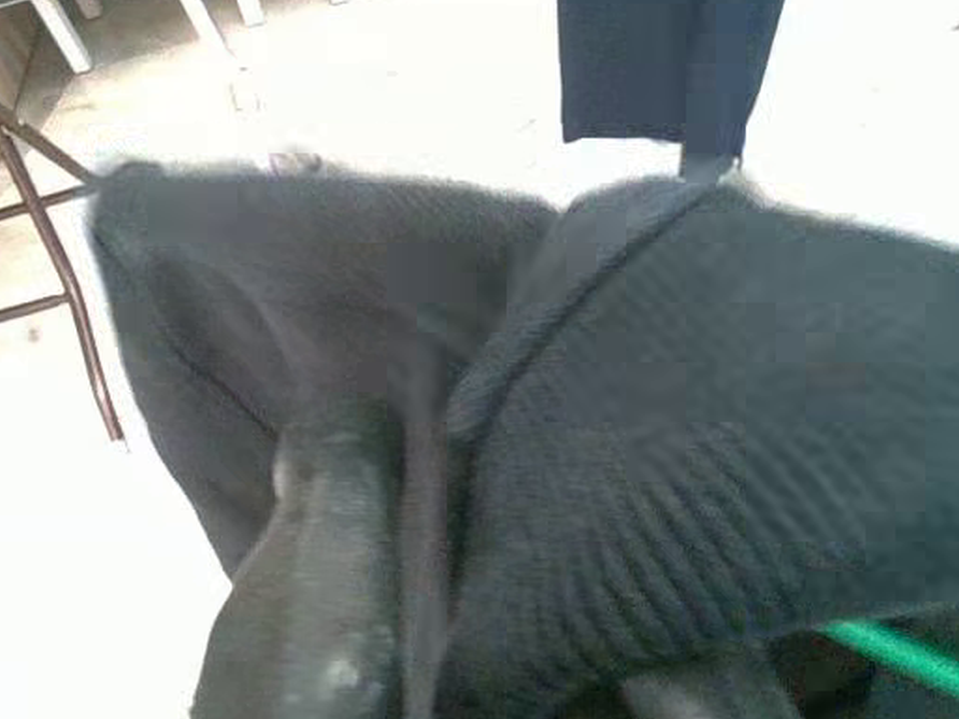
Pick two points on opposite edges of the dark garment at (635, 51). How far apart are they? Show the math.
True size ≈ 24.0 cm
Edge pixels: (559, 51), (769, 51)
Size in pixels = 769 - 559 = 210 px
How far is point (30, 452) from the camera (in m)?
0.992
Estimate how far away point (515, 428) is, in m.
0.070
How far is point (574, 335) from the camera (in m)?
0.068
